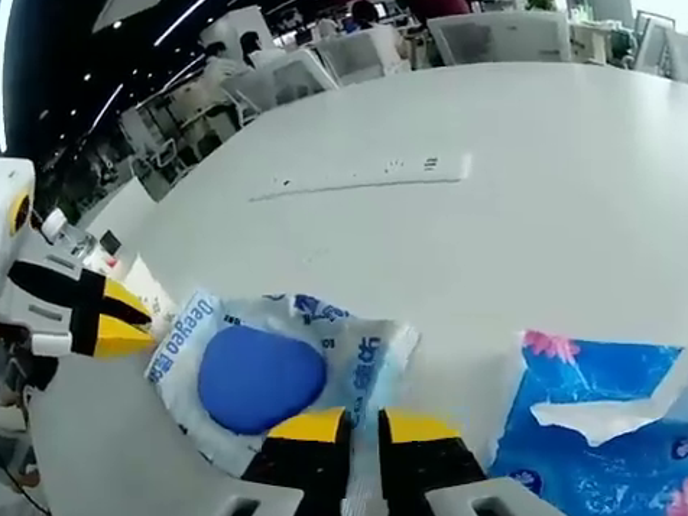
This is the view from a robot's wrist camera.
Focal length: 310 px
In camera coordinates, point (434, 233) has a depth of 26 cm.
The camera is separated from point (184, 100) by 391 cm.
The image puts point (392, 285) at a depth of 24 cm.
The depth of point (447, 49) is 80 cm.
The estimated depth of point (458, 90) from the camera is 53 cm.
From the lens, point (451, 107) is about 47 cm away.
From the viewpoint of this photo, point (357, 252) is 28 cm away.
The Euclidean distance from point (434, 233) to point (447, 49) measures 90 cm.
